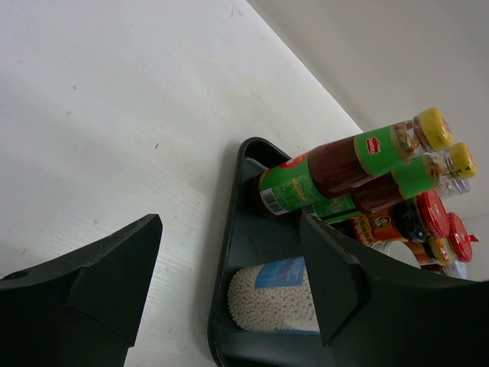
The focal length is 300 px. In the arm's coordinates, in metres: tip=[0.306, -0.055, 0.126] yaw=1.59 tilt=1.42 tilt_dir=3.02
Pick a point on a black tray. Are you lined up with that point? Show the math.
Black tray: at (255, 240)
Going straight down, the gripper lands at: (130, 261)
Gap right in the picture ≈ 0.131 m
Gap up in the picture ≈ 0.044 m
Picture right, in the arm's axes = (cos(yaw), sin(yaw)) = (cos(1.59), sin(1.59)) = (-0.019, 1.000)
Picture up, in the arm's axes = (-sin(yaw), cos(yaw)) = (-1.000, -0.019)
Move = gap right × picture right + gap up × picture up = 0.131 × (-0.019, 1.000) + 0.044 × (-1.000, -0.019) = (-0.046, 0.130) m
Goal = tip + move = (0.306, -0.055) + (-0.046, 0.130) = (0.260, 0.075) m
Length of the move = √((-0.046)² + 0.130²) = 0.138 m
Lined up (within 0.02 m)? 0.138 ≥ 0.02, so no
